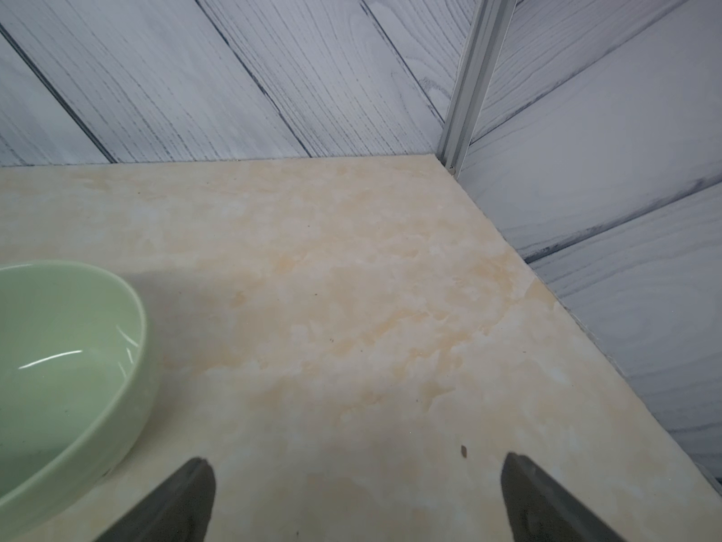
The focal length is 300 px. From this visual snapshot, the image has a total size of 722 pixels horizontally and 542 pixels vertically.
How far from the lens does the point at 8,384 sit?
0.145m

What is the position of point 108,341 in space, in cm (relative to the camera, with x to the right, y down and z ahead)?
(-13.5, 3.5, 16.0)

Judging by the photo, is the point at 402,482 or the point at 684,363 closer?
the point at 402,482

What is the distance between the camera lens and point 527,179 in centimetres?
35.3

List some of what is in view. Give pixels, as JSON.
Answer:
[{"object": "empty pale green bowl", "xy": [139, 328]}]

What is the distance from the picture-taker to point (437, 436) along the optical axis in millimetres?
173

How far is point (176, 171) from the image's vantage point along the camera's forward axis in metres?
0.328

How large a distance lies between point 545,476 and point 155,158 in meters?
0.441

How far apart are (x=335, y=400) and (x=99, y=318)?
0.133 metres

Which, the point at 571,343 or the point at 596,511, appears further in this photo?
the point at 571,343

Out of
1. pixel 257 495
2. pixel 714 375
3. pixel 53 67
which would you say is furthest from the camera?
pixel 53 67

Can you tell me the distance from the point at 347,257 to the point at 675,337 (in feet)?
0.872

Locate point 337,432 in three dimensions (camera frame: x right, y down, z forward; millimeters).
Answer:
(-14, 86, 168)

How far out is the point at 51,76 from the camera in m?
0.292

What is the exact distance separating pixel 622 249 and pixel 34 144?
22.73 inches

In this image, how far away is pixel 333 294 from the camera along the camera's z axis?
0.776 feet

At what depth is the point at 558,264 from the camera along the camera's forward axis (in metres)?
0.323

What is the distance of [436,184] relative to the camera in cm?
38.1
